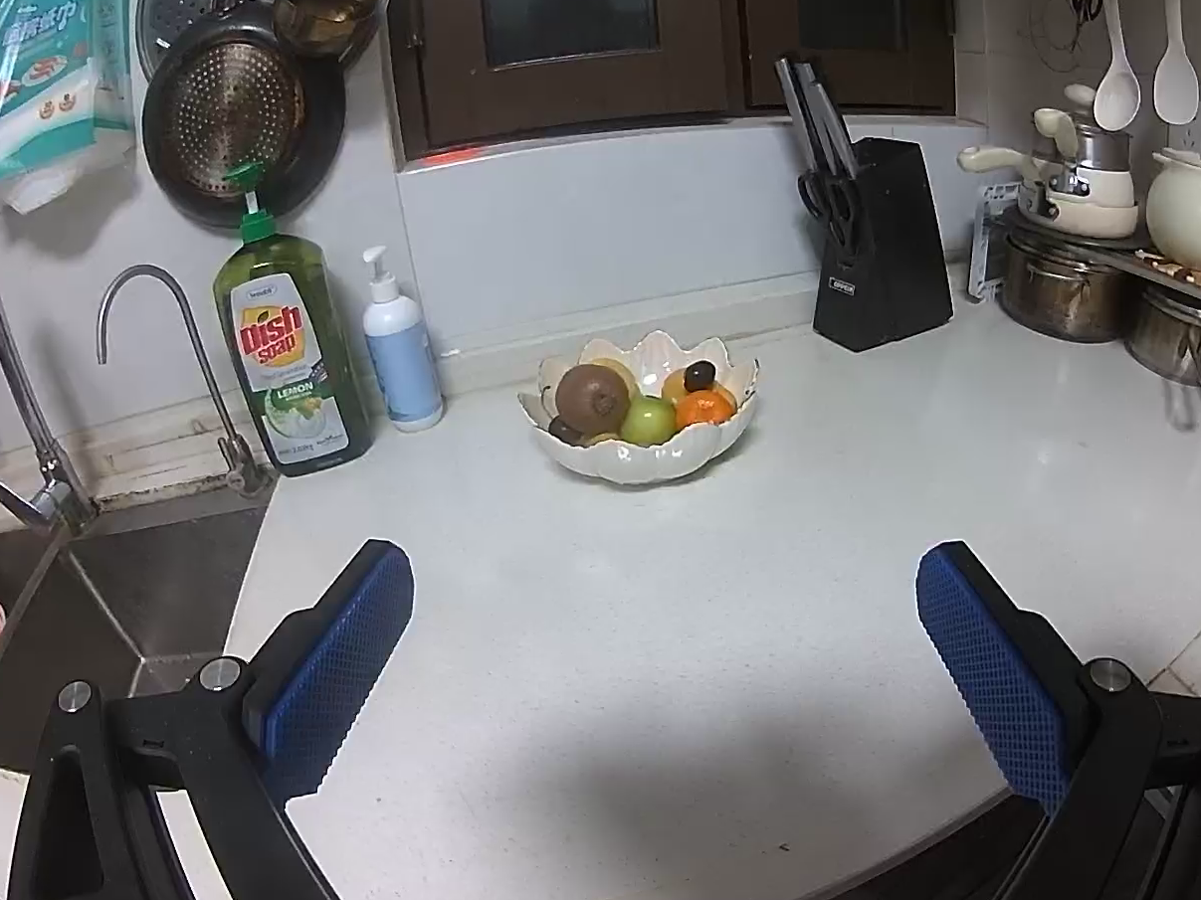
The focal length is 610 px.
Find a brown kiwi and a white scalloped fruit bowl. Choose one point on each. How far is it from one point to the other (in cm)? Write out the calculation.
Brown kiwi: pixel (591, 394), depth ≈ 46.3 cm
White scalloped fruit bowl: pixel (619, 461), depth ≈ 43.7 cm
Difference in the image plane ≈ 5.3 cm
Depth difference = 46.3 - 43.7 = 2.6 cm
Total distance = √(difference in the image plane² + depth difference²) = √(5.3² + 2.6²) = 5.9 cm
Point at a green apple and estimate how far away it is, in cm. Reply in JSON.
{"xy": [652, 421], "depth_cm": 48.3}
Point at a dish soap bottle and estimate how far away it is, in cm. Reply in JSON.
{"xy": [271, 291], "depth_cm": 44.6}
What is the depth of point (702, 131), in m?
0.629
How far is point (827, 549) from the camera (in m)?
0.396
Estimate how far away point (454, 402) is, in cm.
63.9
